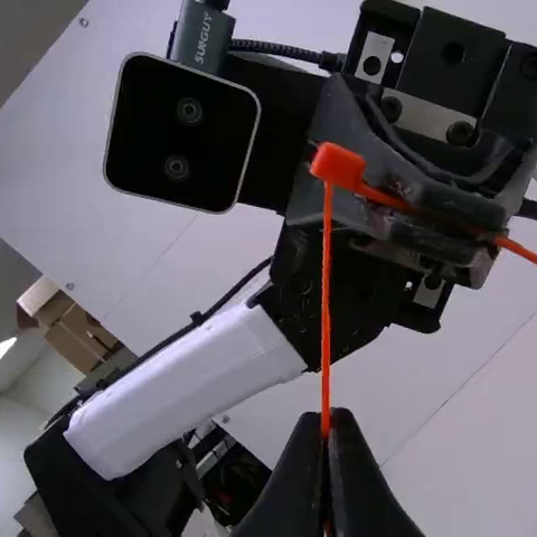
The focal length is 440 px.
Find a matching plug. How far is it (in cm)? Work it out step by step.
Position in the image: (200, 20)
Edges: (176, 23), (230, 40)
Size in the image = √((230 − 176)² + (40 − 23)²) = 57 px
Real size ≈ 1.7 cm
Depth = focal length × real size / size in the image = 440 × 1.7 / 57 = 13.1 cm
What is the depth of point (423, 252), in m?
0.072
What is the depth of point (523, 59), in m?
0.126
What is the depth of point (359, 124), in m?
0.101
